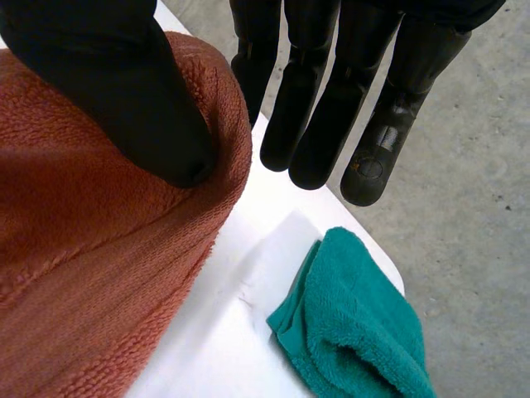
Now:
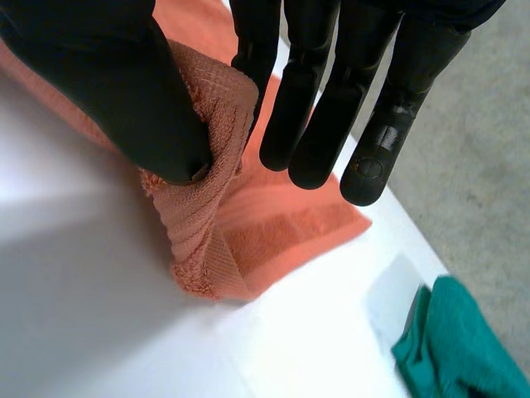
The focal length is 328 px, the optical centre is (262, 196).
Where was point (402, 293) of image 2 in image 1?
[291, 254]
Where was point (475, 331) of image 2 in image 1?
[357, 280]
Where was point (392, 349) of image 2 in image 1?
[267, 319]
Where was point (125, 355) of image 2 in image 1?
out of view
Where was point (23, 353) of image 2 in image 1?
out of view
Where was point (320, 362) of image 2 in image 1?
[157, 361]
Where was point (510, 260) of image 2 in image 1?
[407, 199]
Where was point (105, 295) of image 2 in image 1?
out of view
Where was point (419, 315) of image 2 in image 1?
[302, 275]
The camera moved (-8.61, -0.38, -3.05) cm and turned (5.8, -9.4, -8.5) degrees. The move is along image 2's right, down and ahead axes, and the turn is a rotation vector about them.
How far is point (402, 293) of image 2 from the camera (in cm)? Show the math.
Match in image 1: (291, 254)
Lens distortion: small
Corrected for the turn = (291, 254) rotated by (-5.8, 9.4, 8.5) degrees = (336, 299)
Shift in x = 336 - 402 = -66 px
Pixels from centre = 336 - 262 = 74 px
Depth = (focal length × move right - pixels from centre × move ahead) / shift = (328 × (-8.61) - 74 × (-3.05)) / (-66) = (-2824.08 - (-225.7)) / (-66) = -2598.38 / (-66) = 39.4 cm
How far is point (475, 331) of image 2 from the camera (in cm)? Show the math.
Match in image 1: (357, 280)
Lens distortion: small
Corrected for the turn = (357, 280) rotated by (-5.8, 9.4, 8.5) degrees = (405, 342)
Shift in x = 405 - 475 = -70 px
Pixels from centre = 405 - 262 = 143 px
Depth = (focal length × move right - pixels from centre × move ahead) / shift = (328 × (-8.61) - 143 × (-3.05)) / (-70) = (-2824.08 - (-436.15)) / (-70) = -2387.93 / (-70) = 34.1 cm
